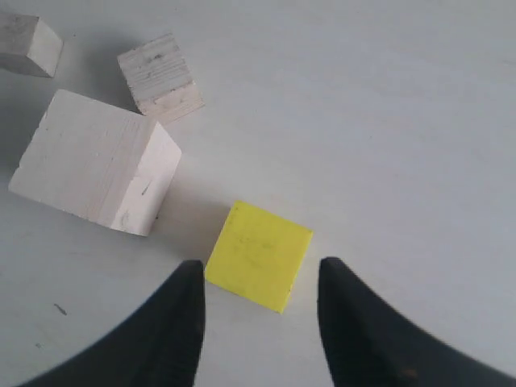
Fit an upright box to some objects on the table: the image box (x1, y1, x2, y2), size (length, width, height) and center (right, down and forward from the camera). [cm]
- white wooden block: [9, 90, 181, 235]; [8.1, 7.9, 8.1]; [-11.6, -1.9, 31.3] cm

